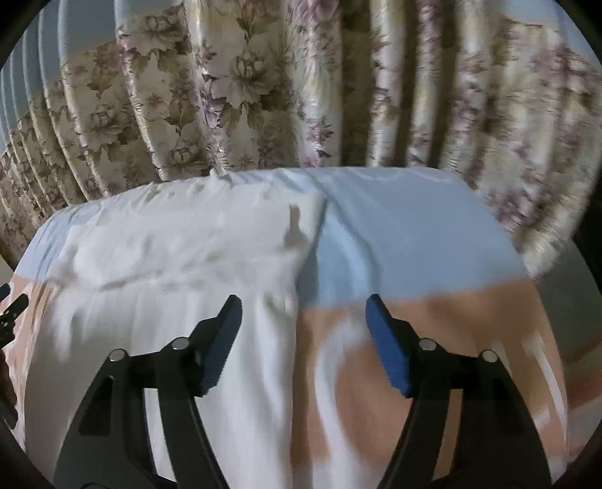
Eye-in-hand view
Range to point (x=230, y=356)? Answer in inches. Answer: 6.5 inches, roughly.
Range to point (x=343, y=233)? Answer in inches. Answer: 10.0 inches, roughly.
Range to point (x=217, y=195)? Answer in inches. Answer: 12.6 inches, roughly.
